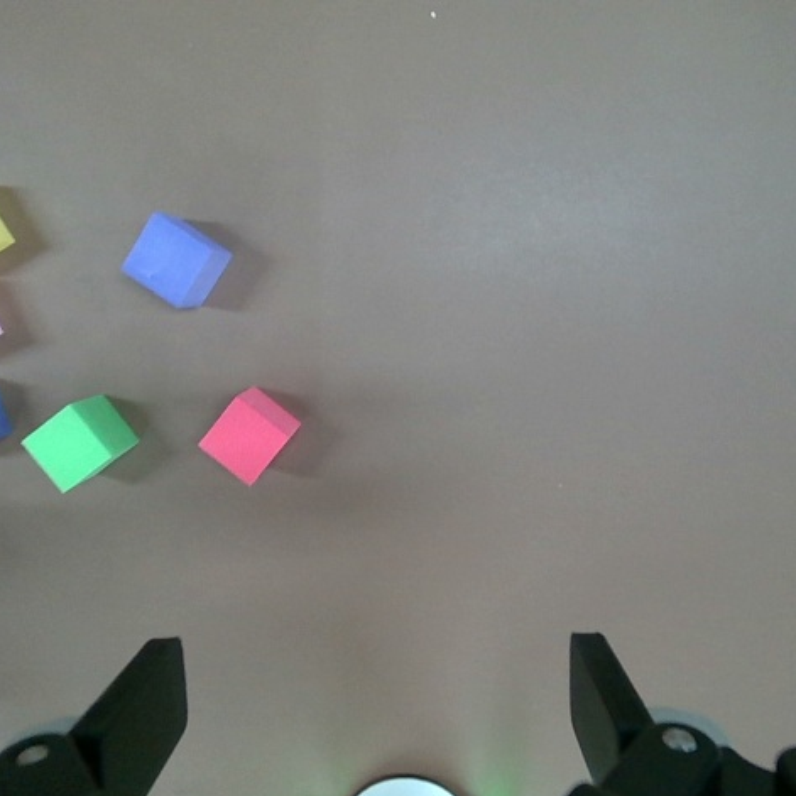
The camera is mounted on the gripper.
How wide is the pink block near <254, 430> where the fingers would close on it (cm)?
Around 6.0 centimetres, I'd say.

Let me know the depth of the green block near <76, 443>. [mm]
That's 591 millimetres.

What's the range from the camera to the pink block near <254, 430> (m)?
I'd say 0.587 metres.

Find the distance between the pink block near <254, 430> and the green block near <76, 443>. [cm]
It's about 16.4 centimetres.

